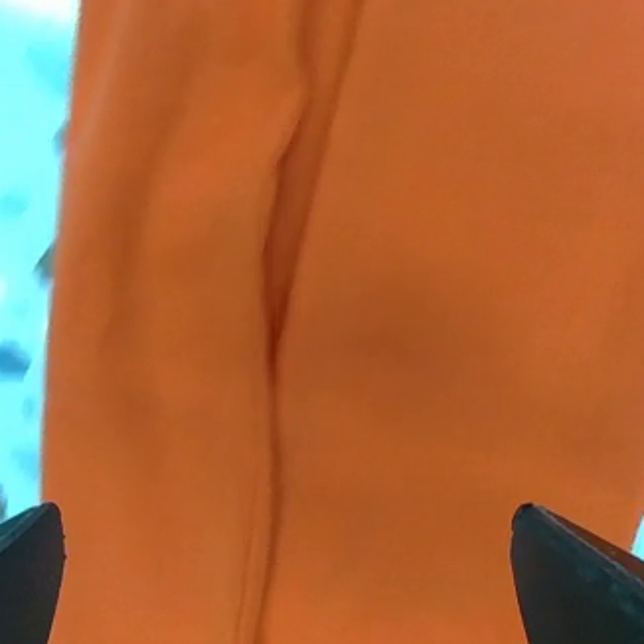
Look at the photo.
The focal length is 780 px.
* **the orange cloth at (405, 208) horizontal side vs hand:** right
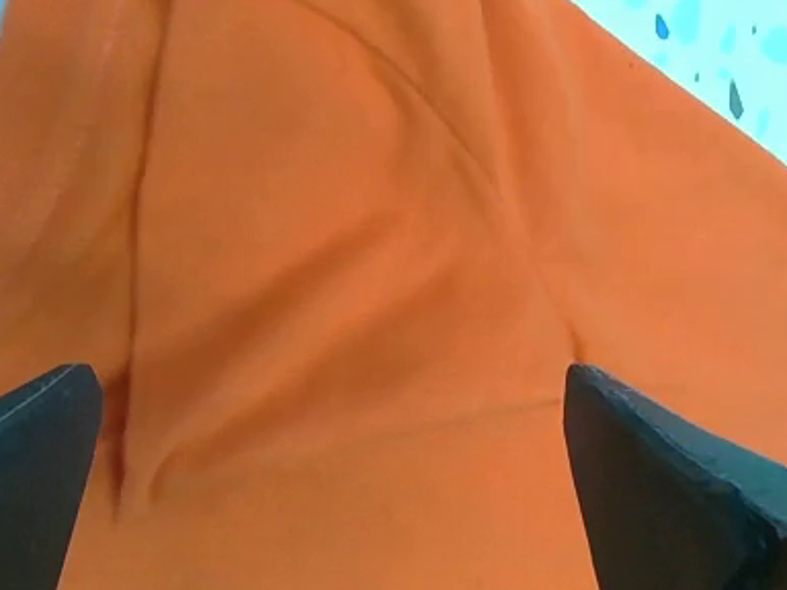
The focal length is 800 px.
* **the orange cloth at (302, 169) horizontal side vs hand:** left
